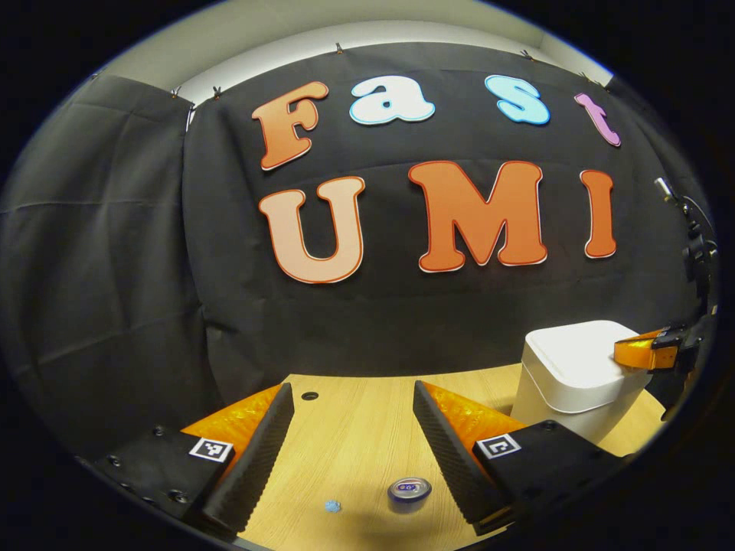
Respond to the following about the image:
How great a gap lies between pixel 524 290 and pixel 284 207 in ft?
2.413

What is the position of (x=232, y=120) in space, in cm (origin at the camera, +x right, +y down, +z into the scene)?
(-48.0, -66.0, 62.7)

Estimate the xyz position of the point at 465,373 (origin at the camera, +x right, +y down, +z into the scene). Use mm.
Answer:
(315, 346, 671)

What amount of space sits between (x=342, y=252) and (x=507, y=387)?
25.00 inches

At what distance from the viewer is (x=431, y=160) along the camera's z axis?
0.561 meters

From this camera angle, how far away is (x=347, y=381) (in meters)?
0.733

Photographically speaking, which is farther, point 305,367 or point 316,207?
point 305,367

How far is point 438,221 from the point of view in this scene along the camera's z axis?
589mm

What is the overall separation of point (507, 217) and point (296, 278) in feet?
2.007

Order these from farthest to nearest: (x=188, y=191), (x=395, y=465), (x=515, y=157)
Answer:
(x=188, y=191) > (x=515, y=157) > (x=395, y=465)

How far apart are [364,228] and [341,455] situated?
2.051 ft

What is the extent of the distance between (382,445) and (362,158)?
800mm

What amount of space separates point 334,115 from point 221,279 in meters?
0.669

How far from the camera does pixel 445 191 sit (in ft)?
1.868

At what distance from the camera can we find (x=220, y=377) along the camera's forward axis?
0.620 metres

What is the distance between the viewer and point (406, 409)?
552 millimetres

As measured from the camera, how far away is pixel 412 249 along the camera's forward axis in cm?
61.8

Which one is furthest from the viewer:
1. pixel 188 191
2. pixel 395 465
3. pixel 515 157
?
pixel 188 191

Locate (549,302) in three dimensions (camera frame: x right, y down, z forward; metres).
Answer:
(0.534, 0.084, 0.570)

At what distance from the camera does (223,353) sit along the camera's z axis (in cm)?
64.8

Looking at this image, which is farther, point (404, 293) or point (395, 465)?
point (404, 293)

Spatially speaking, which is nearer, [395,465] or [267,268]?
[395,465]

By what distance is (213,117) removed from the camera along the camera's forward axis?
2.057ft
